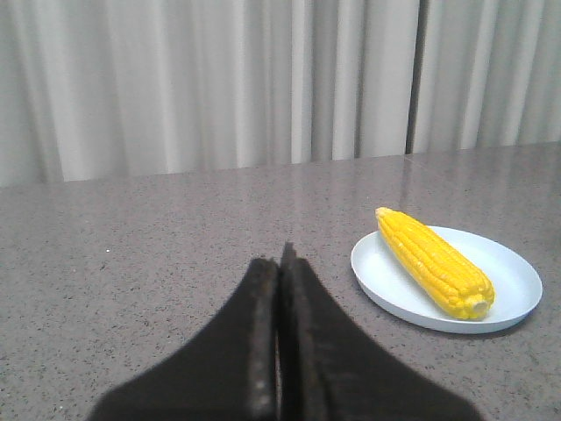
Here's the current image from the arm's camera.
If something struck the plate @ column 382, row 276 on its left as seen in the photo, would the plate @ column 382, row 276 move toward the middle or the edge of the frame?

The edge.

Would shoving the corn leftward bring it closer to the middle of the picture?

Yes.

